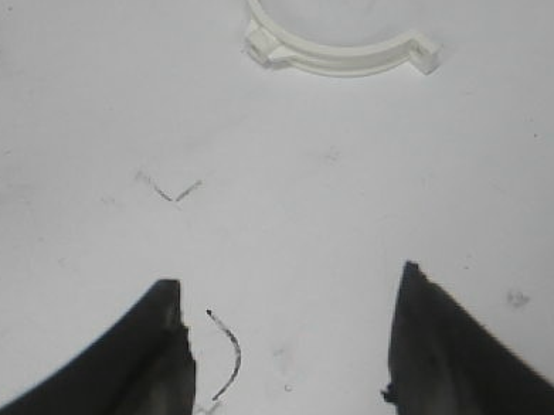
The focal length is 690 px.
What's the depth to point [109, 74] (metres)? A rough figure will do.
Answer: Roughly 0.40 m from the viewpoint.
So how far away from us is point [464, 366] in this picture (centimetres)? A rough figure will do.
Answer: Roughly 9 cm from the viewpoint.
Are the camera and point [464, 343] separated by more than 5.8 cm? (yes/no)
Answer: Yes.
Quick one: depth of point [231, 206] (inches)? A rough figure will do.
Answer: It's 14 in away.
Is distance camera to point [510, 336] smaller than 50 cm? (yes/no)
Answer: Yes.
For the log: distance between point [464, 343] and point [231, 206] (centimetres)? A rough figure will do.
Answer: Approximately 27 cm.
